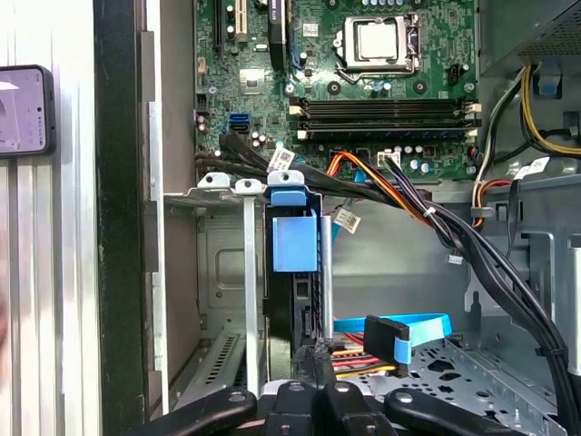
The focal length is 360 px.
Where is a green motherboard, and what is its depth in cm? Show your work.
Position in the image: (237, 77)
Opposite edges: (196, 90), (476, 90)
Size in pixels = 476 − 196 = 280 px
Real size ≈ 24.3 cm
Depth = focal length × real size ÷ size in pixels = 360 × 24.3 ÷ 280 = 31.2 cm
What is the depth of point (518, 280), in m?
0.220
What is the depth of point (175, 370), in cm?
22.8
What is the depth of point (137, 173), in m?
0.153
